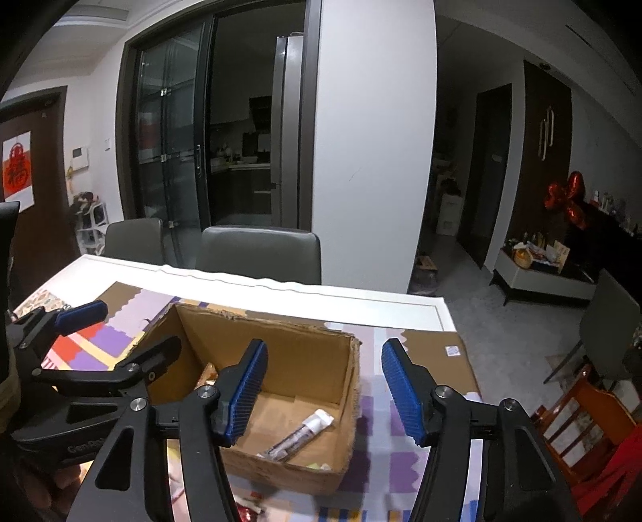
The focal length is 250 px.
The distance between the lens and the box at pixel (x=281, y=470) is 13.4 cm.
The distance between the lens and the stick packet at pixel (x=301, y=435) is 25.4 cm.
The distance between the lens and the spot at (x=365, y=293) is 58.7 cm.
